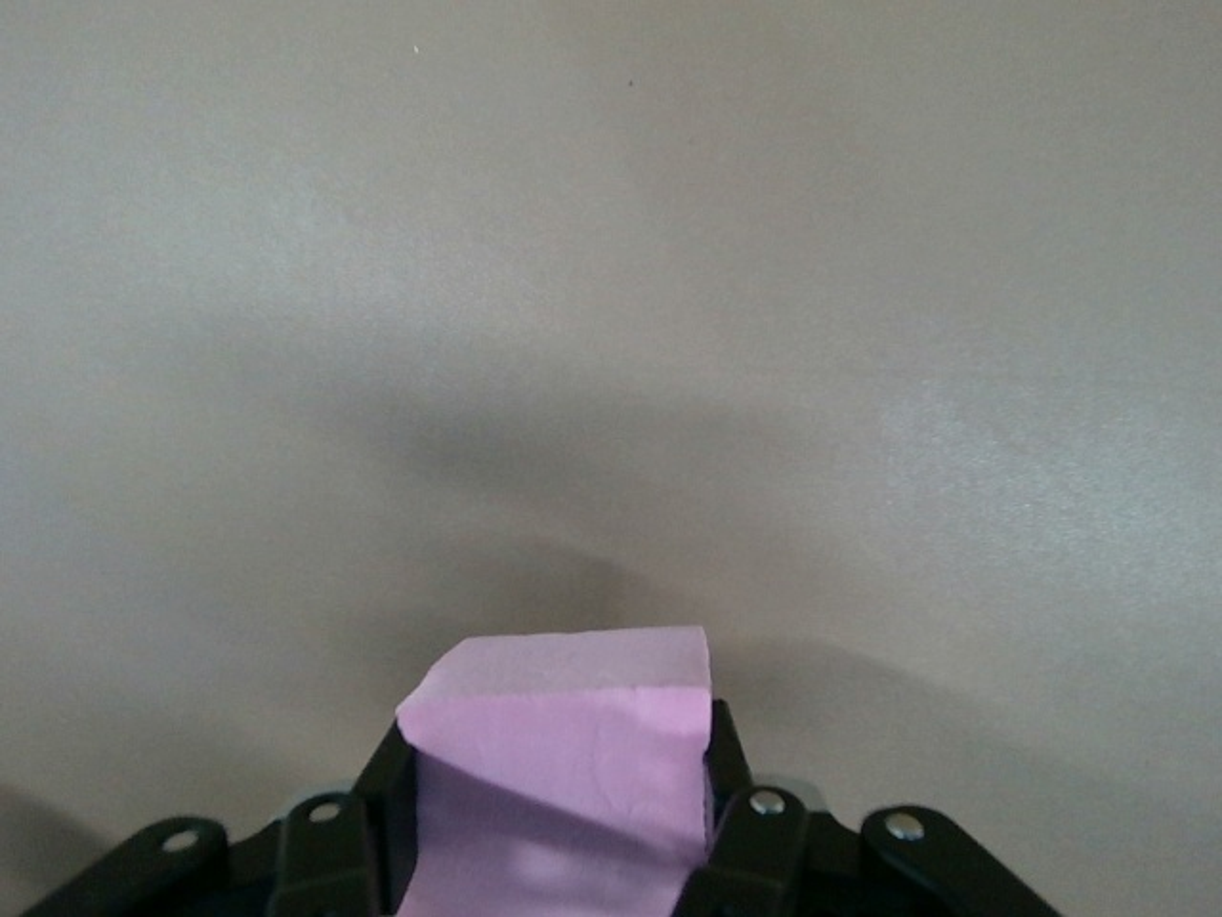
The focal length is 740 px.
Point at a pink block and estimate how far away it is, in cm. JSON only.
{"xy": [562, 744], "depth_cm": 13.4}
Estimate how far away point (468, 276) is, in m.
0.262
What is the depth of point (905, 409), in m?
0.232
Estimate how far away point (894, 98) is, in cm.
23.0
